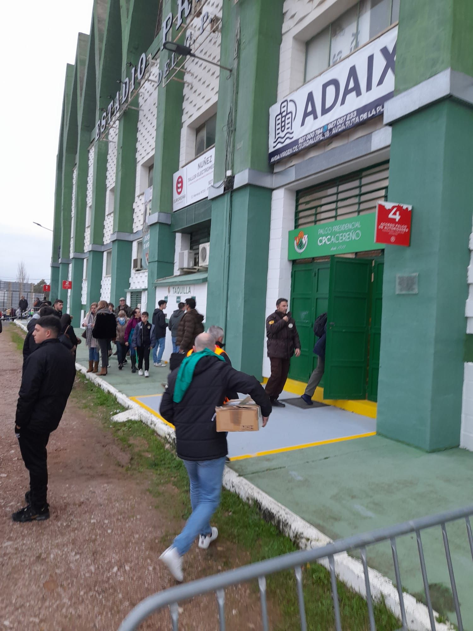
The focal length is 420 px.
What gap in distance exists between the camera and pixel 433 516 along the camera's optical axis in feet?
7.09

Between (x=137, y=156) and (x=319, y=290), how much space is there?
13143 mm

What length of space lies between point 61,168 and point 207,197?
28.1 meters

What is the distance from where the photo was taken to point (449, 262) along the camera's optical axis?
18.0 ft

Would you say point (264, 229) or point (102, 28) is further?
point (102, 28)

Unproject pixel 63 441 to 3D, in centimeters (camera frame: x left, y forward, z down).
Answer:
(256, 625, 186)

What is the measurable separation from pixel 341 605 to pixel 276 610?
17.2 inches

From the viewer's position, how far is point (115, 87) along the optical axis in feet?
73.8

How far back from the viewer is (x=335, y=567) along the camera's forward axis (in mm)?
3123

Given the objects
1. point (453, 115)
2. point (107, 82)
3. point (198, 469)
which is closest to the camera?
point (198, 469)

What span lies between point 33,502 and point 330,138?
7602mm

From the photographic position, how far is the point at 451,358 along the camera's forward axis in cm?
558

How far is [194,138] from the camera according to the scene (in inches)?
564

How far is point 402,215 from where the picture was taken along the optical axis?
5641 mm

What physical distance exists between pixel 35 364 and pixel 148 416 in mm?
3449

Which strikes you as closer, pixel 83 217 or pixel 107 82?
pixel 107 82

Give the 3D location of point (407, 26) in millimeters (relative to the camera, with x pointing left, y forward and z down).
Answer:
(-2380, 5875, -4005)

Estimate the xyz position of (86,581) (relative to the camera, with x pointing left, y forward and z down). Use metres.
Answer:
(1.10, 3.09, 1.95)

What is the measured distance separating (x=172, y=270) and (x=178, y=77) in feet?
21.4

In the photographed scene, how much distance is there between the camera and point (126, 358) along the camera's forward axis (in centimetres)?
1346

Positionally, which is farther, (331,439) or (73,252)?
(73,252)

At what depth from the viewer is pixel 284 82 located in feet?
31.0

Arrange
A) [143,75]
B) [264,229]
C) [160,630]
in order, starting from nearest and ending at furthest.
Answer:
[160,630], [264,229], [143,75]
